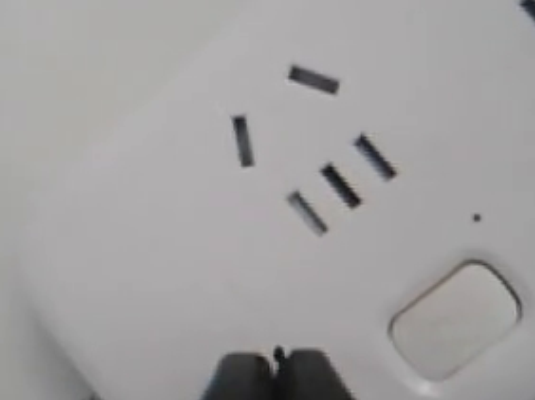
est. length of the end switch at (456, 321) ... 18 millimetres
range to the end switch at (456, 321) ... 127 millimetres
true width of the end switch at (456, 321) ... 11 millimetres
